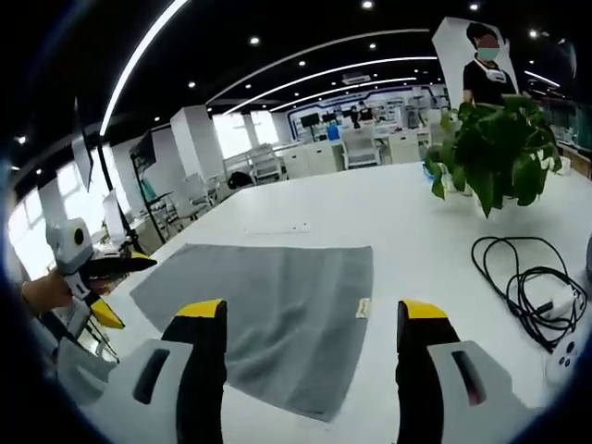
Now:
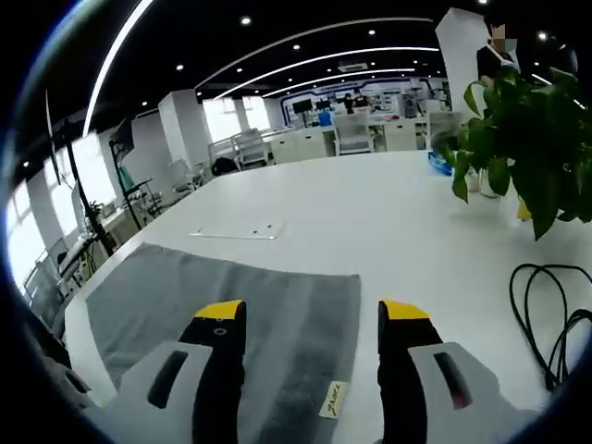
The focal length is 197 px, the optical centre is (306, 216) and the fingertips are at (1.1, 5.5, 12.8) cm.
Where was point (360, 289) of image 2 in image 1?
[372, 257]
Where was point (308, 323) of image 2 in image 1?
[340, 281]
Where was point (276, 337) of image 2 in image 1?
[319, 293]
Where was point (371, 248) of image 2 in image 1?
[378, 233]
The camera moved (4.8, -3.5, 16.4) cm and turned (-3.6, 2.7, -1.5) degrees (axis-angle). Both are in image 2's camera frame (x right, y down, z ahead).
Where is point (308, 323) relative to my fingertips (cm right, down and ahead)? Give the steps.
In image 1: (340, 281)
Lens distortion: too large to triangulate
Estimated depth ≈ 20.1 cm
Right of the camera ≈ 0.3 cm
Down from the camera ≈ 12.3 cm
Offset = (right, down, depth) - fingertips = (0.3, 12.3, 20.1) - (1.1, 5.5, 12.8) = (-0.8, 6.8, 7.3) cm
If I closed now, would that point be between the fingertips? no
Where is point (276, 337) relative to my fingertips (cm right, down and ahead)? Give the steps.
In image 1: (319, 293)
Lens distortion: too large to triangulate
Estimated depth ≈ 19.0 cm
Right of the camera ≈ -3.4 cm
Down from the camera ≈ 13.8 cm
Offset = (right, down, depth) - fingertips = (-3.4, 13.8, 19.0) - (1.1, 5.5, 12.8) = (-4.5, 8.3, 6.2) cm
If I closed now, would that point be between the fingertips? no
